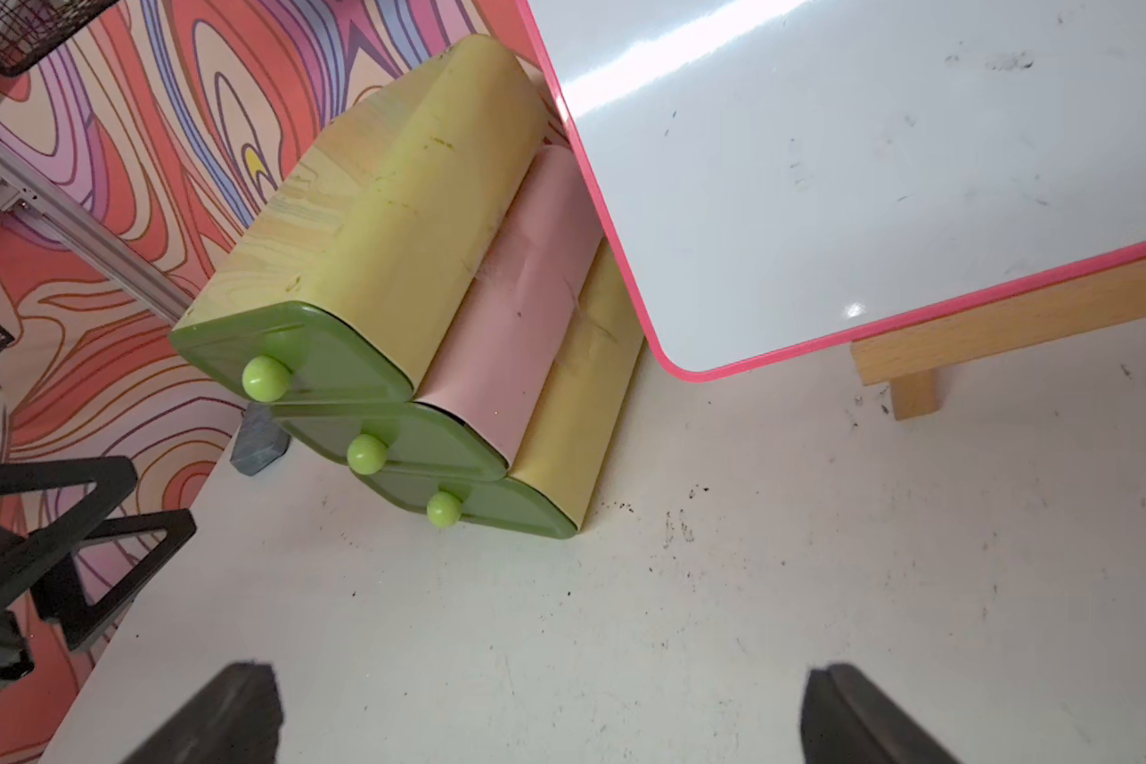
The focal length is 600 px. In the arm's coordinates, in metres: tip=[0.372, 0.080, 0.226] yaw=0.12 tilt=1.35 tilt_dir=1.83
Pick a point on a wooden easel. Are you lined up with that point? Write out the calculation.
Wooden easel: pixel (1112, 298)
Going straight down, the gripper lands: below the image
Error right in the image ≈ 0.173 m
Error up in the image ≈ 0.163 m
Image right, in the arm's axes = (cos(yaw), sin(yaw)) = (cos(0.12), sin(0.12)) = (0.993, 0.120)
Image up, in the arm's axes = (-sin(yaw), cos(yaw)) = (-0.120, 0.993)
Move = error right × image right + error up × image up = 0.173 × (0.993, 0.120) + 0.163 × (-0.120, 0.993) = (0.152, 0.183) m
Goal = tip + move = (0.372, 0.080) + (0.152, 0.183) = (0.524, 0.263) m
Distance to move = √(0.152² + 0.183²) = 0.238 m
Lined up (within 0.02 m)? 0.238 ≥ 0.02, so no
